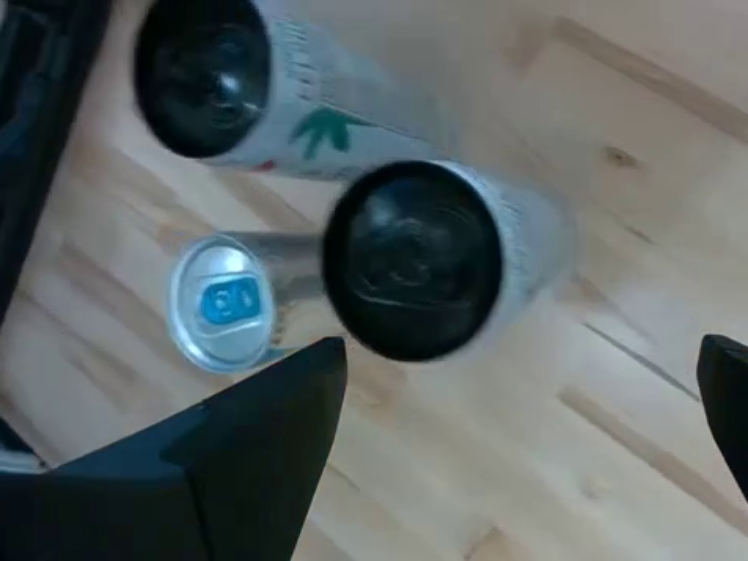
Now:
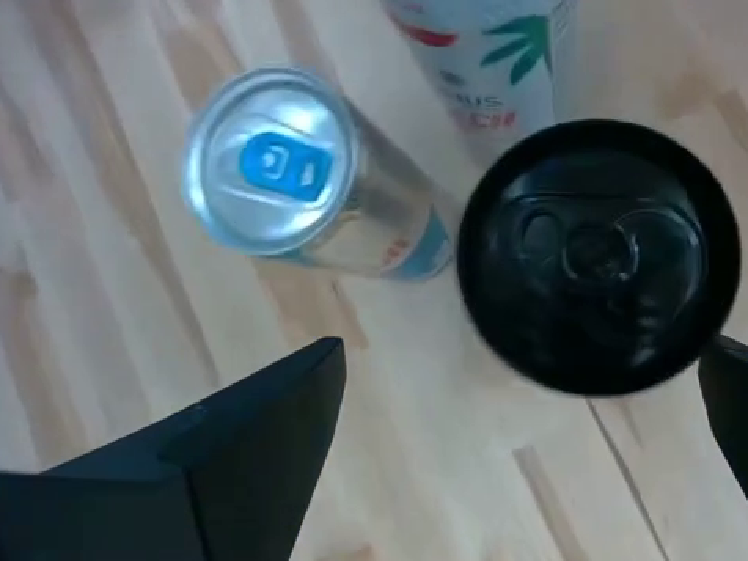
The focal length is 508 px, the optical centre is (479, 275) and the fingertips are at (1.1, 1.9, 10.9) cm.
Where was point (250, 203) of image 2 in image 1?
[226, 336]
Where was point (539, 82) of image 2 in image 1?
[369, 136]
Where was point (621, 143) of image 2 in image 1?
[396, 174]
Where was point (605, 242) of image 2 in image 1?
[411, 248]
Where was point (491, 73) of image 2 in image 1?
[322, 158]
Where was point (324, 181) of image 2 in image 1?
[258, 297]
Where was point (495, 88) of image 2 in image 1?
[341, 161]
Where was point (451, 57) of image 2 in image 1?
[291, 167]
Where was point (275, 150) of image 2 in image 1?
[220, 294]
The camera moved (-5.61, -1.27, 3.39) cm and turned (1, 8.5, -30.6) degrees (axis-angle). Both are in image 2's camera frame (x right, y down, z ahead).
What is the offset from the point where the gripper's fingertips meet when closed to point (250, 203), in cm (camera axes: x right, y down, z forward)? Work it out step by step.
Match in image 1: (226, 336)
Lens distortion: small
With the camera's turn undone = (226, 336) rotated by (-1, -8.5, 30.6) degrees = (129, 180)
Disparity in x = 129 - 250 = -121 px
Pixels from centre = 129 - 479 = -350 px
Depth = (focal length · move right - pixels from centre · move ahead) / disparity = (508 · (-5.61) - (-350) · 3.39) / (-121) = (-2849.88 - (-1186.5)) / (-121) = -1663.38 / (-121) = 13.7 cm
Right of the camera = (x - centre x) · depth / focal length = (250 - 479) · 13.7 / 508 = -6.2 cm
Down from the camera = (y - centre y) · depth / focal length = (203 - 275) · 13.7 / 508 = -1.9 cm
From the fingertips = (right, down, depth) - fingertips = (-6.2, -1.9, 13.7) - (1.1, 1.9, 10.9) = (-7.3, -3.8, 2.8) cm
Between the fingers? no
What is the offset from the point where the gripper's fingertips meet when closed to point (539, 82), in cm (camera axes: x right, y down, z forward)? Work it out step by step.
Match in image 1: (369, 136)
Lens distortion: small
With the camera's turn undone = (369, 136) rotated by (-1, -8.5, 30.6) degrees = (379, 83)
Disparity in x = 379 - 539 = -160 px
Pixels from centre = 379 - 479 = -100 px
Depth = (focal length · move right - pixels from centre · move ahead) / disparity = (508 · (-5.61) - (-100) · 3.39) / (-160) = (-2849.88 - (-339)) / (-160) = -2510.88 / (-160) = 15.7 cm
Right of the camera = (x - centre x) · depth / focal length = (539 - 479) · 15.7 / 508 = 1.9 cm
Down from the camera = (y - centre y) · depth / focal length = (82 - 275) · 15.7 / 508 = -6.0 cm
From the fingertips = (right, down, depth) - fingertips = (1.9, -6.0, 15.7) - (1.1, 1.9, 10.9) = (0.8, -7.9, 4.8) cm
Between the fingers? no
